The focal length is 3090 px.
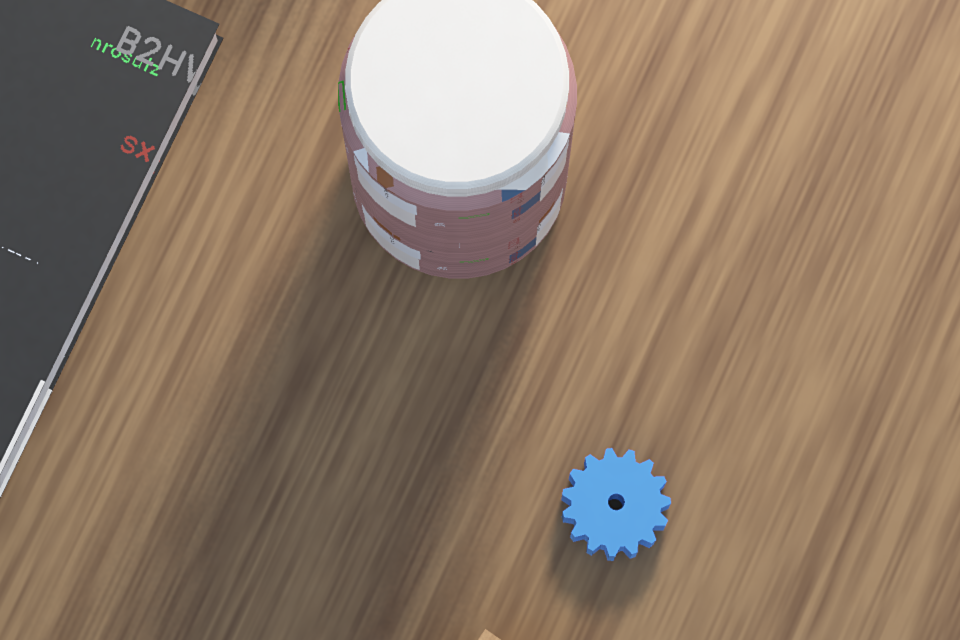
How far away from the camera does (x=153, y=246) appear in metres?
1.16

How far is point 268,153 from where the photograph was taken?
1.16 meters

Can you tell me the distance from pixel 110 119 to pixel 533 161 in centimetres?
19.9

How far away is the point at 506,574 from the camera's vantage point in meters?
1.13

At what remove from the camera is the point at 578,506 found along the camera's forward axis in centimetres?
112.3

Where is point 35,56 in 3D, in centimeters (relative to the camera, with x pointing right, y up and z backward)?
(-16.6, 9.8, -114.9)

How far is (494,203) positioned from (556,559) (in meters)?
0.16

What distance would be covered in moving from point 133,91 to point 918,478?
32.4 cm

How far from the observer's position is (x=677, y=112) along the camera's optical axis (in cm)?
116.6

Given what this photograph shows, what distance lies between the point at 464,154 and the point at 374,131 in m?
0.03

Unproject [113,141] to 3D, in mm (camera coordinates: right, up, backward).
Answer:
(-136, 66, -1143)

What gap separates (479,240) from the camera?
1085mm

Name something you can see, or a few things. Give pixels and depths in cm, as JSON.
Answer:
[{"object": "jar", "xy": [458, 130], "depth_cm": 101.9}]

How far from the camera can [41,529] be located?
1137 millimetres

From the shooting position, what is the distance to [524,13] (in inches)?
40.42
